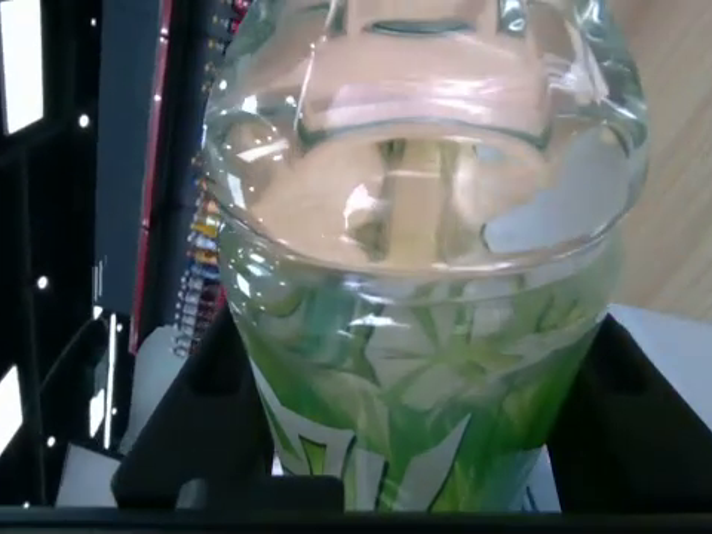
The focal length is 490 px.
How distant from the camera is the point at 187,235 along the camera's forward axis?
2.027m

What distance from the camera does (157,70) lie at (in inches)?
67.44

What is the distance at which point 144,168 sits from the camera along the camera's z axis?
196.4cm

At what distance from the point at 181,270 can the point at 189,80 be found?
31.02 inches

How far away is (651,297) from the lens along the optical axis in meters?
0.245

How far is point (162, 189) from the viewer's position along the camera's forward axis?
1.935 m

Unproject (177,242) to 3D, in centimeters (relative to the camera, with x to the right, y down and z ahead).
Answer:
(-74.4, -10.2, 204.3)

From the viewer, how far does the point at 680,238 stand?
0.236 m

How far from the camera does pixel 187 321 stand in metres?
2.188

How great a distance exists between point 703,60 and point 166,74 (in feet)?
5.851

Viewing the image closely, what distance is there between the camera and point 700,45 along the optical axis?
25.4cm

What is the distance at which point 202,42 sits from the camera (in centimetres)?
167.4

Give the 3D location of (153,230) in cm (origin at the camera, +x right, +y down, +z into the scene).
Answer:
(-82.6, -14.9, 200.4)

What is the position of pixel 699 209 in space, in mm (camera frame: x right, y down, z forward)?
(165, -28, 230)
